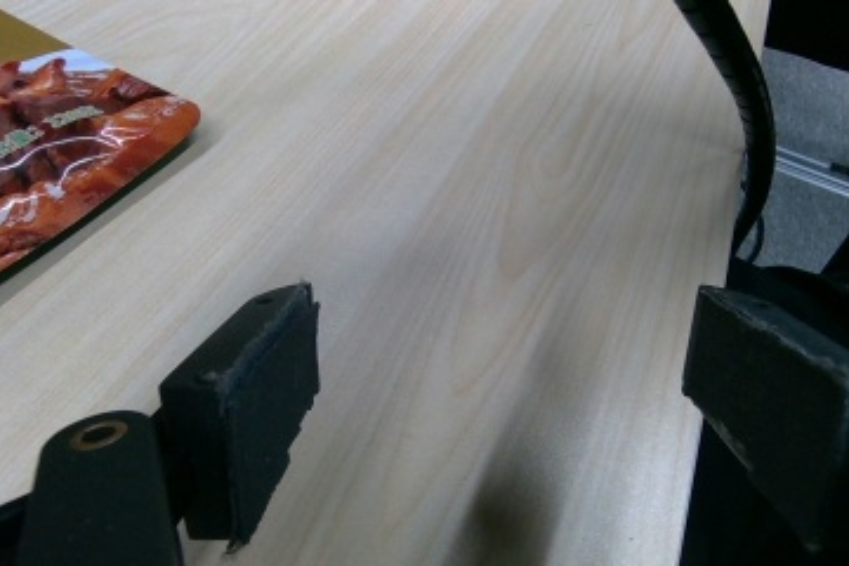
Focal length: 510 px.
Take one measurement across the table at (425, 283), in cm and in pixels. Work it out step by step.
Physical size ≈ 21.9 cm
Opposite edges: (31, 283), (720, 283)
Size in the image = 720 - 31 = 689 px
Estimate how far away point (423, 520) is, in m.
0.13
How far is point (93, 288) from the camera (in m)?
0.15
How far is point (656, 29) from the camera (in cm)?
26.5
